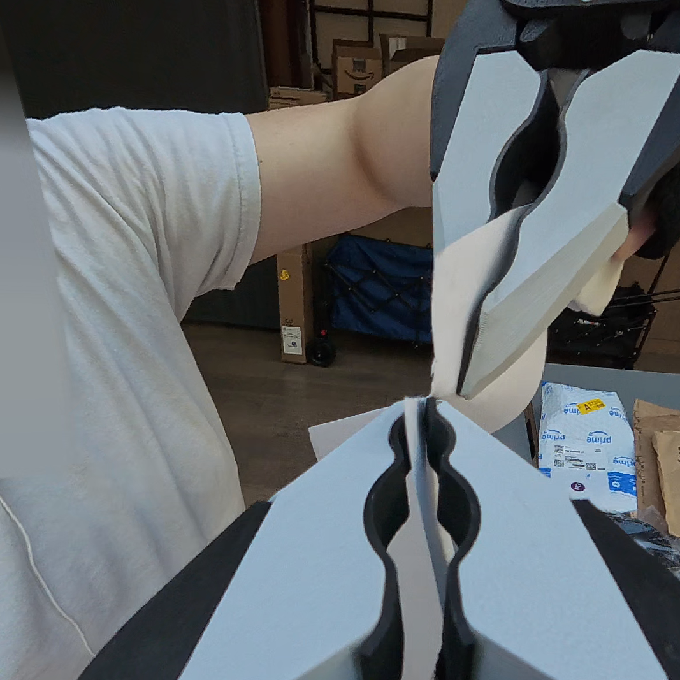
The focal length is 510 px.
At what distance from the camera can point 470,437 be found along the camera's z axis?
109mm

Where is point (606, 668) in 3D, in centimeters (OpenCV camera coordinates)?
(3.4, 4.2, 5.4)

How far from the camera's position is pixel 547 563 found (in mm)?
72

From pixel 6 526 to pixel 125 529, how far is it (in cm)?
6.9

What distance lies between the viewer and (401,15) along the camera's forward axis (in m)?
4.610

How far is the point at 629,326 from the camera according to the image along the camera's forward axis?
2.621 metres

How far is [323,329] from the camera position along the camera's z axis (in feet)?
9.904

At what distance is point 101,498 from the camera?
356 mm

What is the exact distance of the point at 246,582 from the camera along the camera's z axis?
76 millimetres

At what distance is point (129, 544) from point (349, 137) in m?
0.336

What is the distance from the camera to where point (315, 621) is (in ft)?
0.222

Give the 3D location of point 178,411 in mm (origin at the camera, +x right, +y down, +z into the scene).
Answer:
(-122, 62, 423)

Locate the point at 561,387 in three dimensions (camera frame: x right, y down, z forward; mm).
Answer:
(459, 101, 1006)

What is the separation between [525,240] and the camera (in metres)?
0.140
